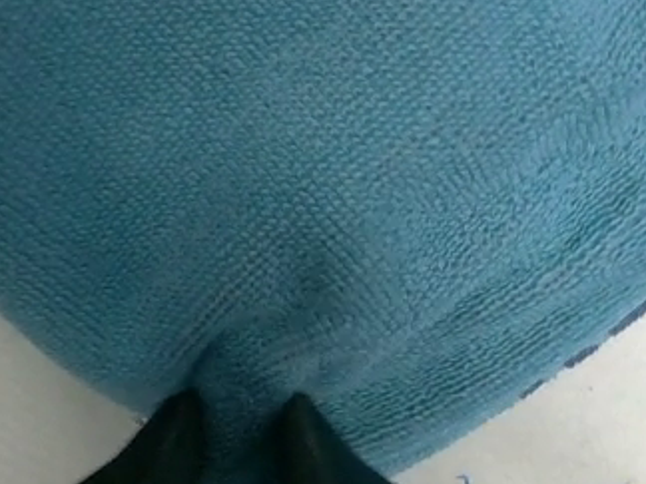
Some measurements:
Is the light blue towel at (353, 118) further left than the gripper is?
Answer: no
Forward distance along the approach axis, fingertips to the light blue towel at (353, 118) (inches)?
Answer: 0.7
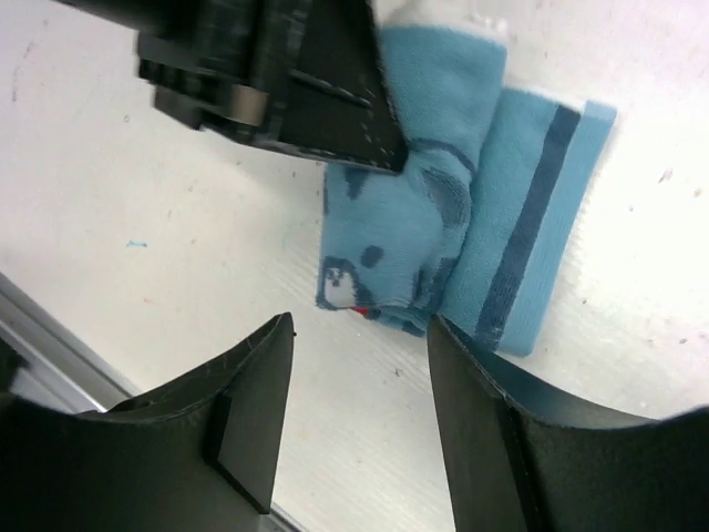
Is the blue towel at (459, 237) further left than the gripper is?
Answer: no
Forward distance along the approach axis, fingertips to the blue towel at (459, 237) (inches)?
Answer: 2.2
